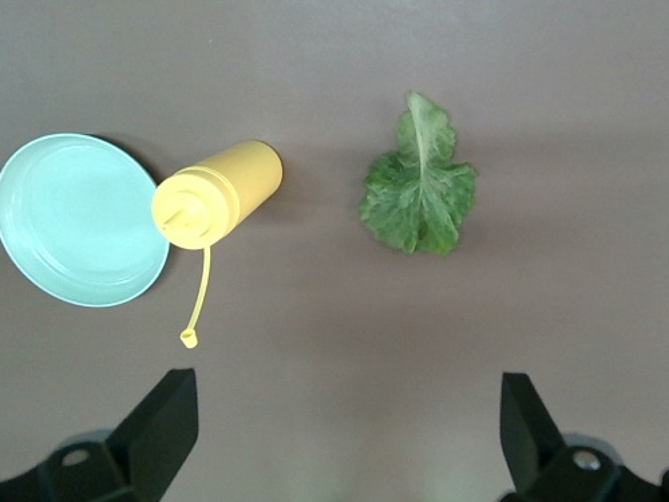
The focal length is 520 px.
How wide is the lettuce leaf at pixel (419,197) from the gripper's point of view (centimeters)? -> 11.2 centimeters or so.
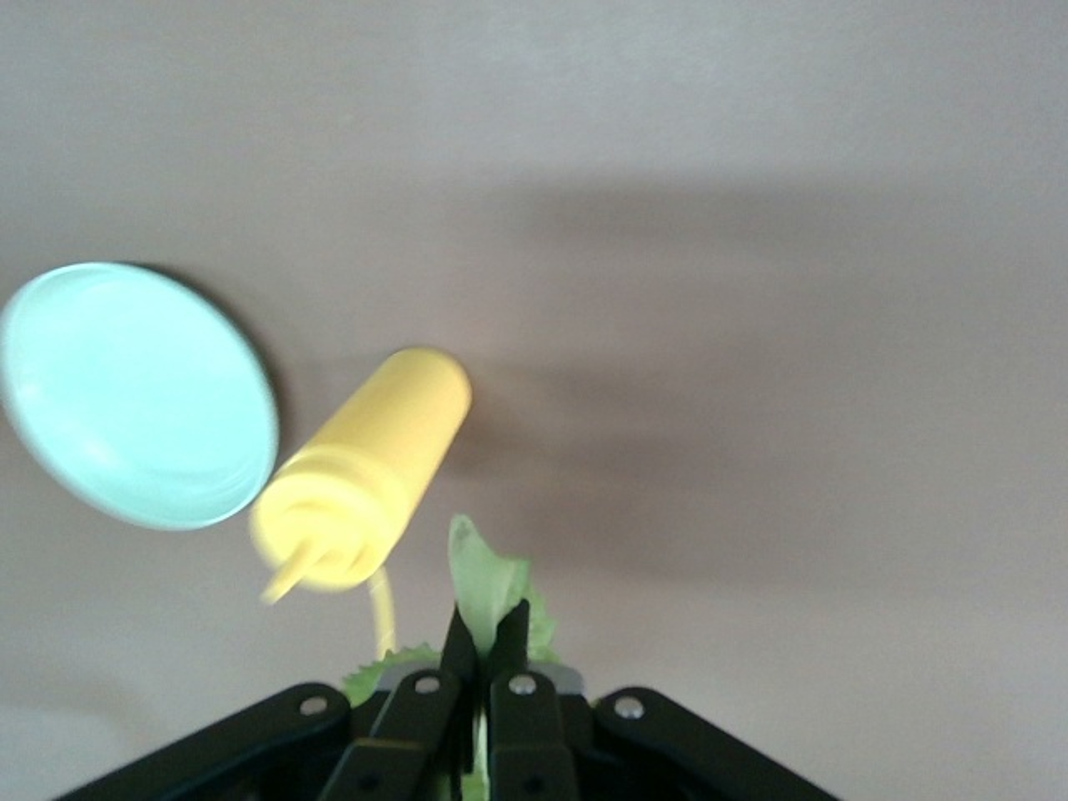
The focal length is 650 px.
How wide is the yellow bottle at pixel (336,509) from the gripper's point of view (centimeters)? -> 6.3 centimeters or so.
